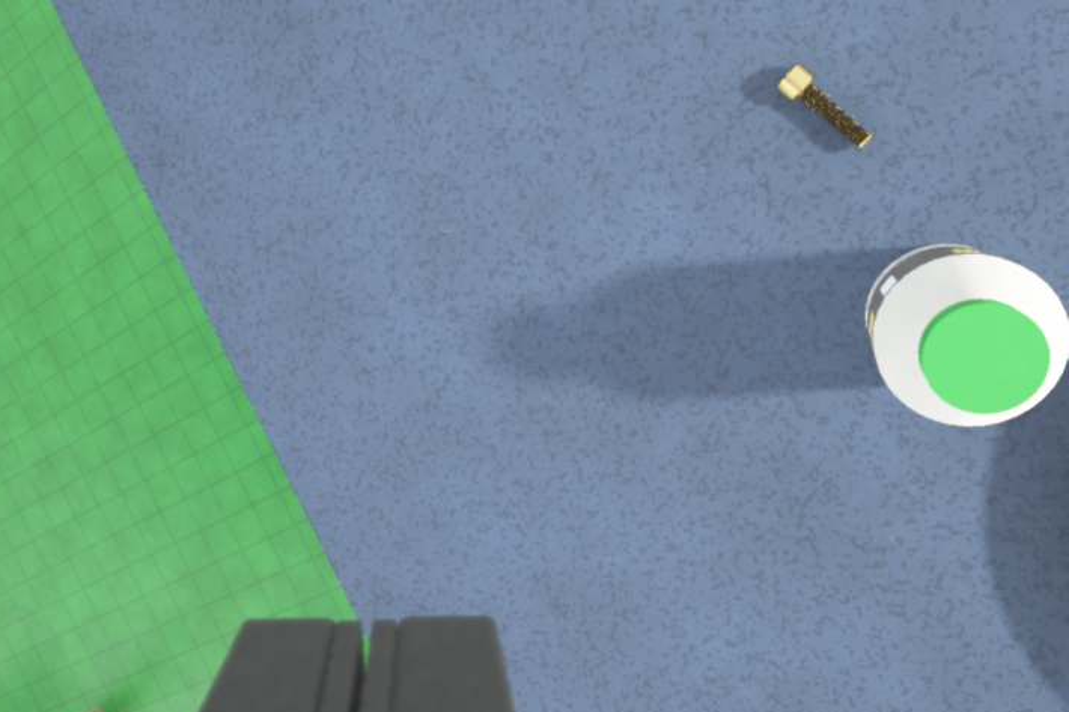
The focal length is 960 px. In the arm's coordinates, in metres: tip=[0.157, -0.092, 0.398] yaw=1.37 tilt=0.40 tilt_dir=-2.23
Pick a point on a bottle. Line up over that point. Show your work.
Bottle: at (965, 334)
Going straight down, the gripper lands at: (712, 310)
Offset right in the image ≈ 0.076 m
Offset up in the image ≈ 0.007 m, ignoring height (the point only appears below the landing spot because of the viewpoint)
Image right, in the arm's axes = (cos(yaw), sin(yaw)) = (cos(1.37), sin(1.37)) = (0.199, 0.980)
Image up, in the arm's axes = (-sin(yaw), cos(yaw)) = (-0.980, 0.199)
Move = offset right * image right + offset up * image up = 0.076 * (0.199, 0.980) + 0.007 * (-0.980, 0.199) = (0.008, 0.076) m
Goal = tip + move = (0.157, -0.092) + (0.008, 0.076) = (0.165, -0.016) m
Length of the move = sqrt(0.008^2 + 0.076^2) = 0.076 m
Lined up to begin with (within 0.02 m)? 0.076 >= 0.02, so no
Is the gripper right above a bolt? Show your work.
Bolt: at (818, 101)
Going straight down, the gripper lands at: (712, 310)
Offset right in the image ≈ 0.036 m
Offset up in the image ≈ 0.079 m
Image right, in the arm's axes = (cos(yaw), sin(yaw)) = (cos(1.37), sin(1.37)) = (0.199, 0.980)
Image up, in the arm's axes = (-sin(yaw), cos(yaw)) = (-0.980, 0.199)
Move = offset right * image right + offset up * image up = 0.036 * (0.199, 0.980) + 0.079 * (-0.980, 0.199) = (-0.070, 0.051) m
Goal = tip + move = (0.157, -0.092) + (-0.070, 0.051) = (0.087, -0.041) m
Length of the move = sqrt((-0.070)^2 + 0.051^2) = 0.087 m
Lined up (within 0.02 m)? 0.087 >= 0.02, so no
